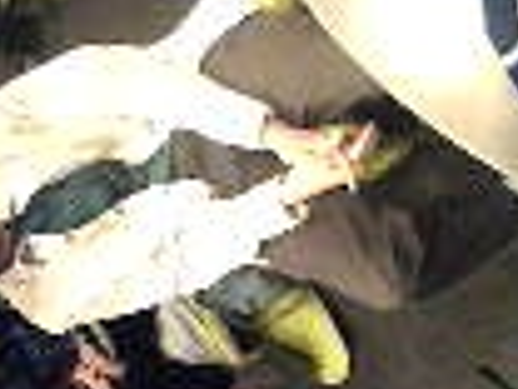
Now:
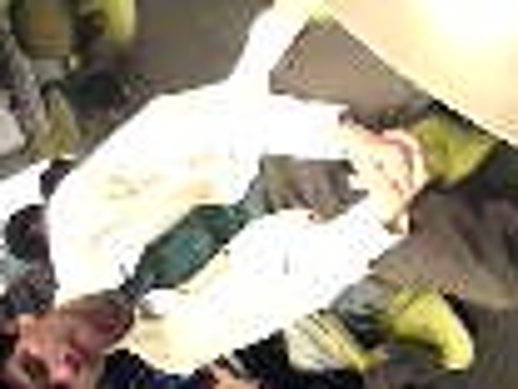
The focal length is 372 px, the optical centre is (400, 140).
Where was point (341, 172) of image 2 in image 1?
[249, 159]
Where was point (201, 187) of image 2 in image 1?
[107, 140]
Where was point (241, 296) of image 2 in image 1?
[126, 259]
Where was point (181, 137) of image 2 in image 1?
[98, 89]
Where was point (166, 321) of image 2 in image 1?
[46, 268]
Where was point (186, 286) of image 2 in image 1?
[73, 235]
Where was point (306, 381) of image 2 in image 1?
[175, 373]
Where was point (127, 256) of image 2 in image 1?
[18, 191]
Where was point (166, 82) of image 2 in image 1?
[92, 37]
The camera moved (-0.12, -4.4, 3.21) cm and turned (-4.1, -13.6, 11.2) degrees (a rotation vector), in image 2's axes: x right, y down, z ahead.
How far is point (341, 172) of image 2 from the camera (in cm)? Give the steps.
Same point in image 1: (249, 159)
Lens distortion: too large to triangulate
Depth ~ 63.3 cm
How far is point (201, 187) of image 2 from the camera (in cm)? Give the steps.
Same point in image 1: (107, 140)
Lens distortion: too large to triangulate
Depth ~ 59.8 cm
